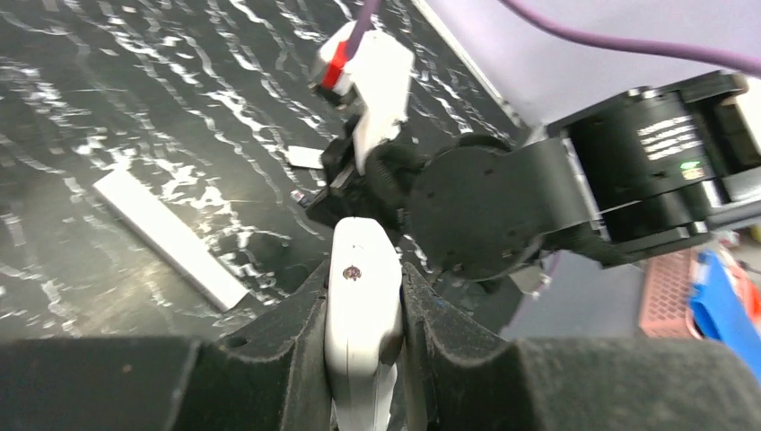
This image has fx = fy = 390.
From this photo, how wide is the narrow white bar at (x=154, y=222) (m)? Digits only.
0.032
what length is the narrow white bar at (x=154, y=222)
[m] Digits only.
0.152
